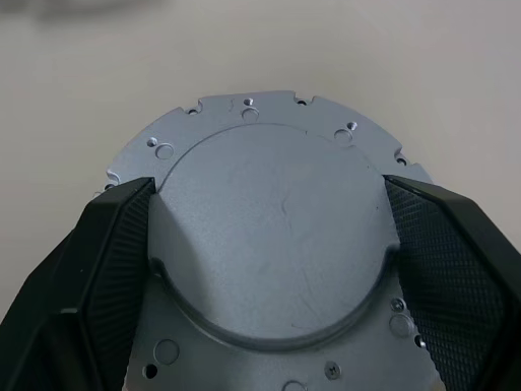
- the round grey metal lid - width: 68mm
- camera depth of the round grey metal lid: 90mm
